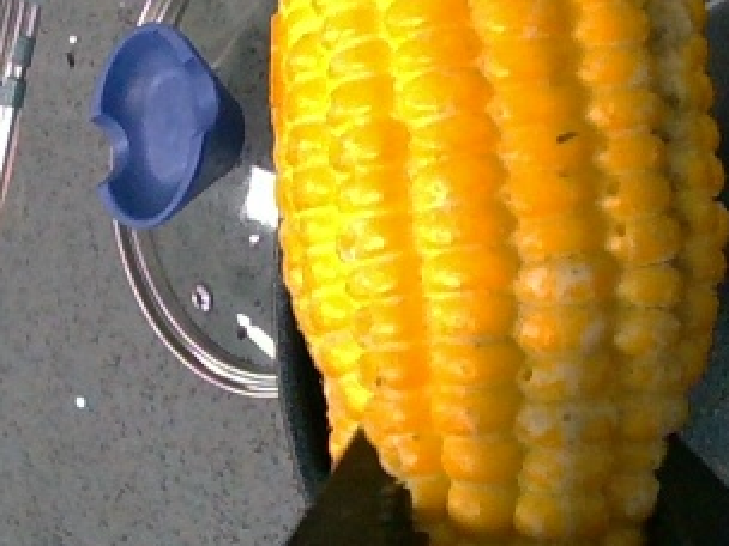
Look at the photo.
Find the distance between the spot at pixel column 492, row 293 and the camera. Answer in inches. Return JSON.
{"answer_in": 3.1}
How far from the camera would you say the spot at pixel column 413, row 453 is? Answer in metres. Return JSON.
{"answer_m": 0.082}
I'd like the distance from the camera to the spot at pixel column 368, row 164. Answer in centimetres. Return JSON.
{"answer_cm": 8.3}
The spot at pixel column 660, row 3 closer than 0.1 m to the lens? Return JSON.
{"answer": true}
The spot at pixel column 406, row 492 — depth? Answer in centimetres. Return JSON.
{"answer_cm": 8.8}
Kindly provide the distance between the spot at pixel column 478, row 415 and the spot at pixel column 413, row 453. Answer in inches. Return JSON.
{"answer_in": 0.3}
